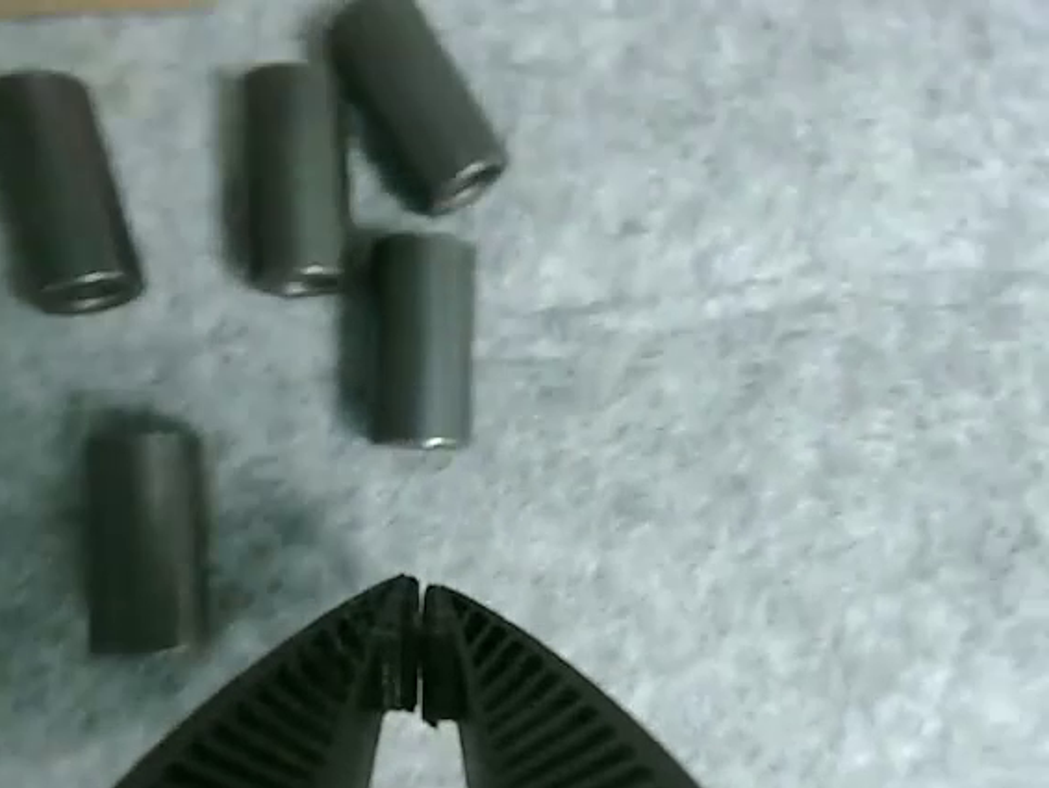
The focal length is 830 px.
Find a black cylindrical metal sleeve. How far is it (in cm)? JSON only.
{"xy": [37, 121], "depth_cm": 12.6}
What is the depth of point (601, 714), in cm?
9.6
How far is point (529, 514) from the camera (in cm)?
14.9
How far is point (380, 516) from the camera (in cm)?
14.5
